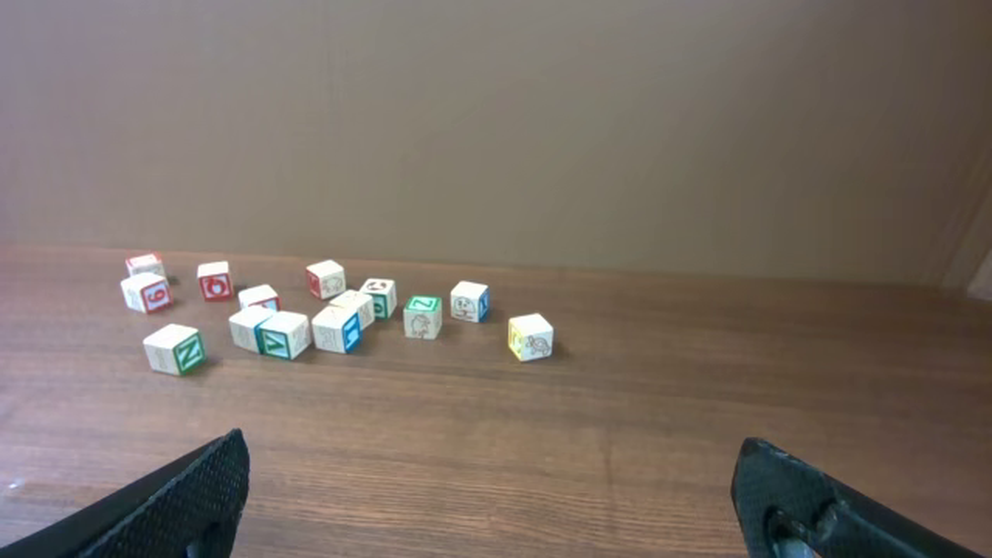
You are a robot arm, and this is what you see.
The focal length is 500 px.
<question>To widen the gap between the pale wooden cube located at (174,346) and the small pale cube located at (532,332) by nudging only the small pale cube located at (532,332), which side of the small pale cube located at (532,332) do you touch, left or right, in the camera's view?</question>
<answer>left</answer>
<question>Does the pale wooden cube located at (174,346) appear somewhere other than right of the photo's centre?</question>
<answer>yes</answer>
